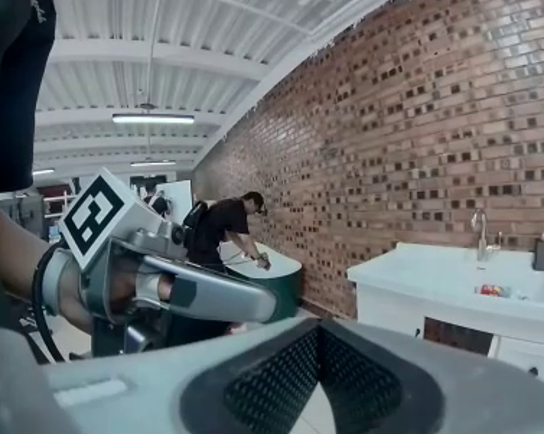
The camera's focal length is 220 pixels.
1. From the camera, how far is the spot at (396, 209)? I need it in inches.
46.9 in
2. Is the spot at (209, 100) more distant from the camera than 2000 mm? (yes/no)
yes
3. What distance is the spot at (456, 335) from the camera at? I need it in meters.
0.541 m
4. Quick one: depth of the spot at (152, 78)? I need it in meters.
2.587 m
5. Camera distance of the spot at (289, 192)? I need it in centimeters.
221.4 cm
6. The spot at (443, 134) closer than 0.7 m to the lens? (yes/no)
no
